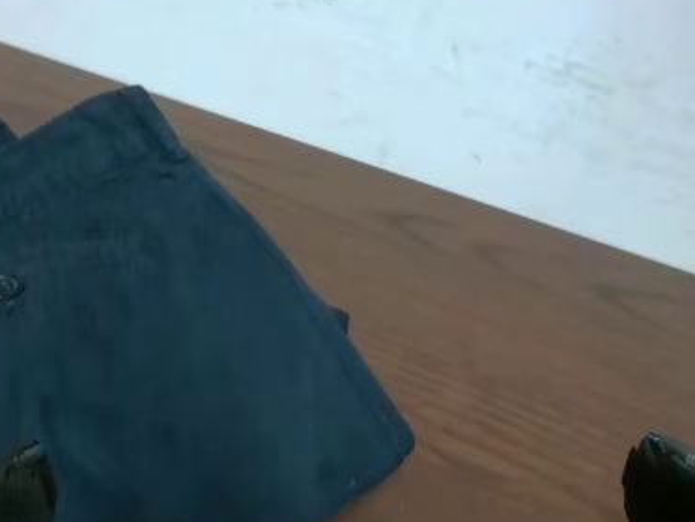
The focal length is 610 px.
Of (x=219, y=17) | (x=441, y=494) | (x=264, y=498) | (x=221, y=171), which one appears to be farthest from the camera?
(x=219, y=17)

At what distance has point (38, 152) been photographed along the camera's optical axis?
30.8 centimetres

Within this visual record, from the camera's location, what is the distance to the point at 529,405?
0.383 metres

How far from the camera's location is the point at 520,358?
420 millimetres

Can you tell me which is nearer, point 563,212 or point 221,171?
point 221,171

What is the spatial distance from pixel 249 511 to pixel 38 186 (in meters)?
0.192

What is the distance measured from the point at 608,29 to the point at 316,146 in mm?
292

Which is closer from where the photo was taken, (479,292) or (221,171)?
(479,292)

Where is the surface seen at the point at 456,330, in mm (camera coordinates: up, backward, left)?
(-48, -427, -77)

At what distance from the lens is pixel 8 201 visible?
297 mm

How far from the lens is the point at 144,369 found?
230mm

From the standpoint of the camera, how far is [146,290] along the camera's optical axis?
0.837 feet

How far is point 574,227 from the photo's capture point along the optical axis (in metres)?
0.614

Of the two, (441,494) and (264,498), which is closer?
(264,498)

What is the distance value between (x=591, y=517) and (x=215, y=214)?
0.251 meters

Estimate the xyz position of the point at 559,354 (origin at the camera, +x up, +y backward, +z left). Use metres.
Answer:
(-0.067, -0.437, -0.152)

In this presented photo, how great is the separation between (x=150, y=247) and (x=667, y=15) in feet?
1.564

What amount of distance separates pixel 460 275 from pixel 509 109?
0.187m

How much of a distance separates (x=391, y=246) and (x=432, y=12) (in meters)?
0.222

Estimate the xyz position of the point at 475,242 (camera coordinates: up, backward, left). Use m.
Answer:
(0.017, -0.546, -0.115)

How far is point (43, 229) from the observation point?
276 millimetres

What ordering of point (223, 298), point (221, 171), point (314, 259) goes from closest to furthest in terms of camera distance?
point (223, 298) < point (314, 259) < point (221, 171)

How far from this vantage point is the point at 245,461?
231 mm
